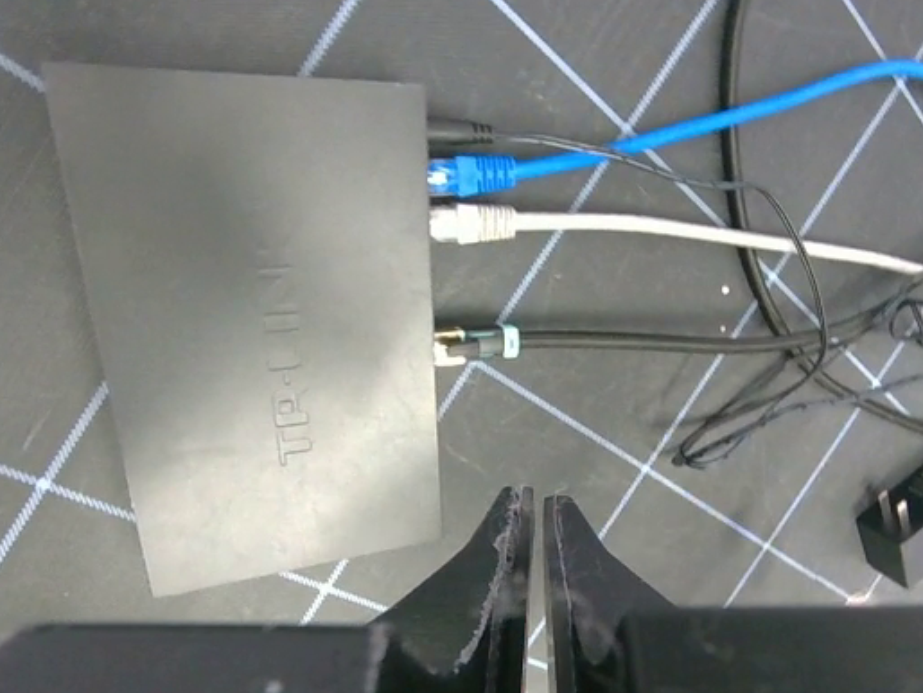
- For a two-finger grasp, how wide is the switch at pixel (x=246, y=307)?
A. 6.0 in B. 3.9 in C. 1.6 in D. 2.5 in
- B
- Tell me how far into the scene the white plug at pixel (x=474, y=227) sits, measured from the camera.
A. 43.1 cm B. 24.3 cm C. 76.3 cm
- B
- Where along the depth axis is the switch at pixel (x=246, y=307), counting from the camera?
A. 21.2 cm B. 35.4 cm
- A
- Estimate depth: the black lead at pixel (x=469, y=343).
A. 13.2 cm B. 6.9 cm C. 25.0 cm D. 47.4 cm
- C
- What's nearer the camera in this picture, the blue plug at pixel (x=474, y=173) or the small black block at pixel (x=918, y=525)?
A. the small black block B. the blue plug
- B
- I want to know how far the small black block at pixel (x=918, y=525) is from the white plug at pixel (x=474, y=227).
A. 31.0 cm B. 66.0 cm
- A
